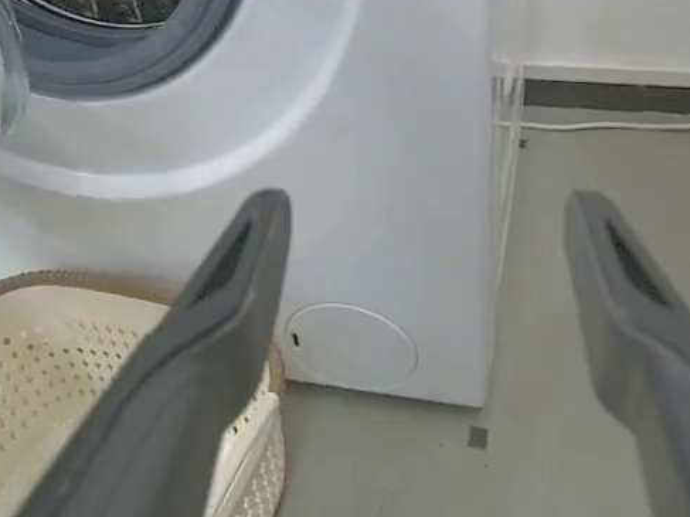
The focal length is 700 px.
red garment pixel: not found
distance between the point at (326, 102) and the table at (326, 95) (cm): no table in this image
cream perforated basket in frame: true
